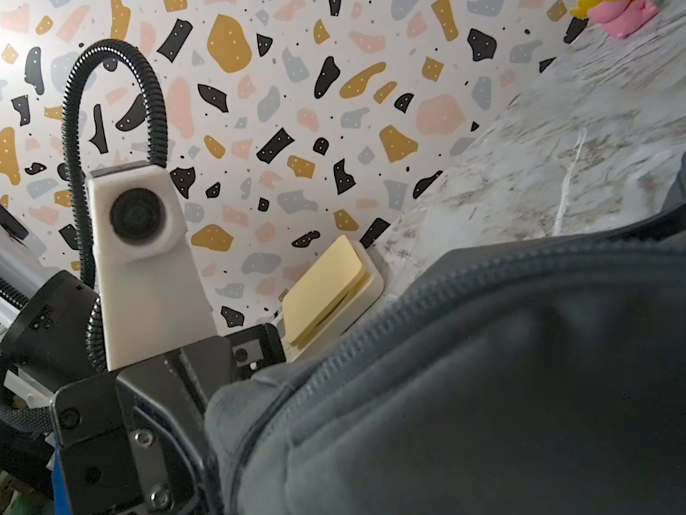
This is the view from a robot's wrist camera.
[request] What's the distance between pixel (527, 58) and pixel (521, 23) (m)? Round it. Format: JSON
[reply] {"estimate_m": 0.04}
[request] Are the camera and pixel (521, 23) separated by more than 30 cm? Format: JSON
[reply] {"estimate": true}
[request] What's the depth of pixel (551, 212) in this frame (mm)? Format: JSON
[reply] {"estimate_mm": 435}
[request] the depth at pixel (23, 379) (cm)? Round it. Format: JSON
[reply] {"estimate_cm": 25}
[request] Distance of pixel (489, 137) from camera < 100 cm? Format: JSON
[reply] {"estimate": true}
